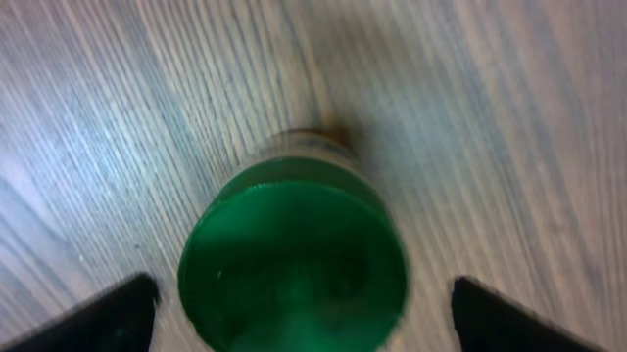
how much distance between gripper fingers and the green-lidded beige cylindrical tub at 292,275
1.0 cm.
